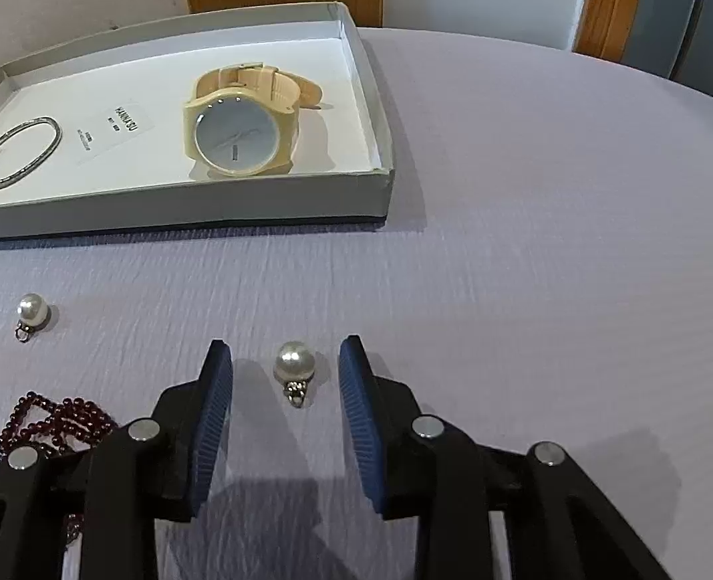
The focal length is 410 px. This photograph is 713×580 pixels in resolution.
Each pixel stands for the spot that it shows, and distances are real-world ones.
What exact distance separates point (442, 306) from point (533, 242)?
0.182 ft

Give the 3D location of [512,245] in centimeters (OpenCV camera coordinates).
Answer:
(6.6, -1.7, 16.4)

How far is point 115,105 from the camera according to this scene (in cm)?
21.0

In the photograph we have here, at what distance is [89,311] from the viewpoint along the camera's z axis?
0.135 metres

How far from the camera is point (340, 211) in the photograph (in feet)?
0.510

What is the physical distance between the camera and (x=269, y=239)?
159mm

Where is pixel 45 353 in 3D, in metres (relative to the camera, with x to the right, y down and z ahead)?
(-0.116, 0.028, 0.123)

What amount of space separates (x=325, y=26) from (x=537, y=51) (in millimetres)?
178

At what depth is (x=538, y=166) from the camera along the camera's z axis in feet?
0.636

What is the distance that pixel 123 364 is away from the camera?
0.412ft

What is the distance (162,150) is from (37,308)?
104 millimetres

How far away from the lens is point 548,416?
0.126 meters

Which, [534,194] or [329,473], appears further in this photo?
[534,194]

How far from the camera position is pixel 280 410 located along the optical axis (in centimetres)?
12.3

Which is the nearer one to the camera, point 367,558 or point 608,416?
point 367,558

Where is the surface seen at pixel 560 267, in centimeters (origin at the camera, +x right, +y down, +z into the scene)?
(8.7, -0.8, 15.9)

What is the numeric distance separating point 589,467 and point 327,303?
0.366 ft

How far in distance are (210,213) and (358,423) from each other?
99 millimetres

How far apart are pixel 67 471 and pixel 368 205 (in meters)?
0.131

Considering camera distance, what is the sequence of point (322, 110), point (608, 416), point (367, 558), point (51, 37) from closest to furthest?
point (367, 558) < point (608, 416) < point (322, 110) < point (51, 37)

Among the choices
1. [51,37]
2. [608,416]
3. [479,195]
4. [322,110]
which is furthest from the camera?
[51,37]

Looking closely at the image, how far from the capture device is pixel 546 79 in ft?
0.821

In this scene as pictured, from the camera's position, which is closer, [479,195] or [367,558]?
[367,558]
